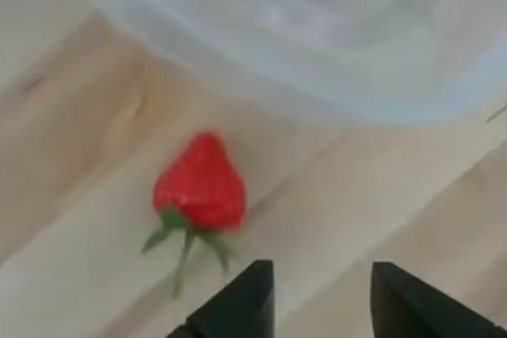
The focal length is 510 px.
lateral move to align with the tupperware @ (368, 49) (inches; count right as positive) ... 1
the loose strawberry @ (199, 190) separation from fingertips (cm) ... 10
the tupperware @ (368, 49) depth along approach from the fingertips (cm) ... 13
